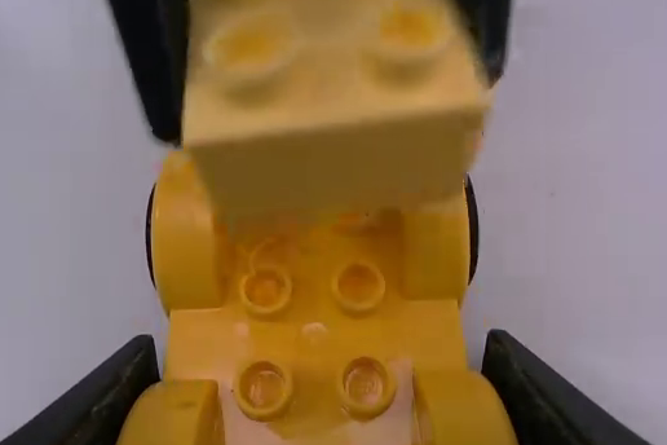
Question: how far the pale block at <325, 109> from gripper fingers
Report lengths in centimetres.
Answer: Approximately 5.8cm.

